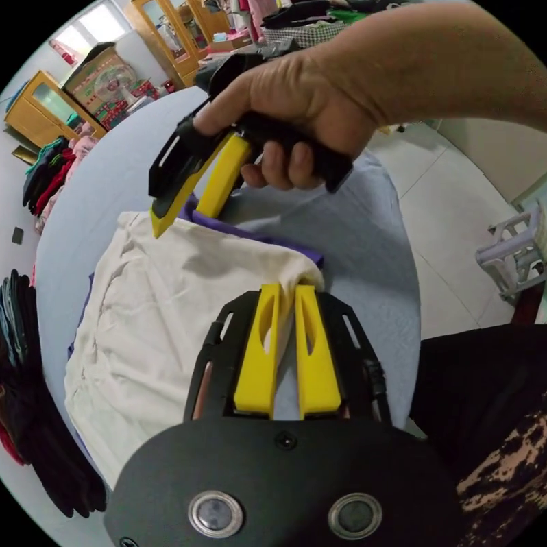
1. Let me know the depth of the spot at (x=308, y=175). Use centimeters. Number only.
12.7
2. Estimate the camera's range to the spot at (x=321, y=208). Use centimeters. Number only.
19.9
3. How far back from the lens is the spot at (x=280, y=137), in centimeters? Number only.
12.3
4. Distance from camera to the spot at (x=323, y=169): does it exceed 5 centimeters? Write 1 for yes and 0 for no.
1
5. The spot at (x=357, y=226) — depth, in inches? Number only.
7.4
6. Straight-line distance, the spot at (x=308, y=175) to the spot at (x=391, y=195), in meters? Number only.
0.137
